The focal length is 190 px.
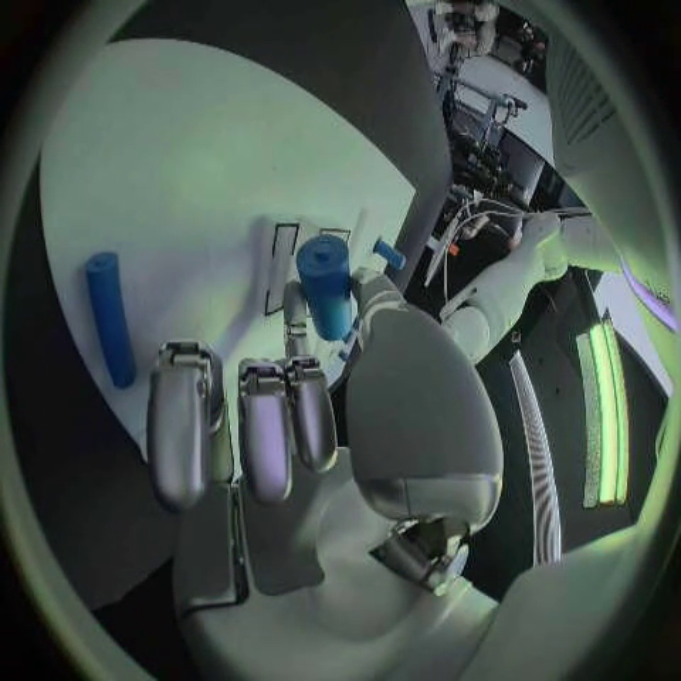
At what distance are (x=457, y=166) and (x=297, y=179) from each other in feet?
2.047

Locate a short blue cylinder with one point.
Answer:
[328, 284]

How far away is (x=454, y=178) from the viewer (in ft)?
1.627

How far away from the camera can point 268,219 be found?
10.7 centimetres

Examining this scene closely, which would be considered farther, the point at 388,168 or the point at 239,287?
the point at 388,168

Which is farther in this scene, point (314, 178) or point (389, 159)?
point (389, 159)

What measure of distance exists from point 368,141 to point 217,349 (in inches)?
7.39

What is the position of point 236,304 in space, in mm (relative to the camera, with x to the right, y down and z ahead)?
(-69, -20, 120)

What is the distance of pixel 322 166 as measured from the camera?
0.380 feet

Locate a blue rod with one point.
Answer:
(109, 339)

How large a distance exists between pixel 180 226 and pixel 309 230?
0.082m

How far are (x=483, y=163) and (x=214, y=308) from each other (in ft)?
2.464

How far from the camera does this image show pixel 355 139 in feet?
0.399

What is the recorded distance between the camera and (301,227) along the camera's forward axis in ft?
0.386

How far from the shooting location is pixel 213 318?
4.29 inches

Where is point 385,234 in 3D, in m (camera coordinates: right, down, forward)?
(0.075, -0.128, 0.266)

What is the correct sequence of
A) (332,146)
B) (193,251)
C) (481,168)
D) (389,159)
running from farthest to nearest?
(481,168) → (389,159) → (332,146) → (193,251)

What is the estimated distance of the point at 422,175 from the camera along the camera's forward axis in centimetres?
26.7

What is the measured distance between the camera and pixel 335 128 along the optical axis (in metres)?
0.102
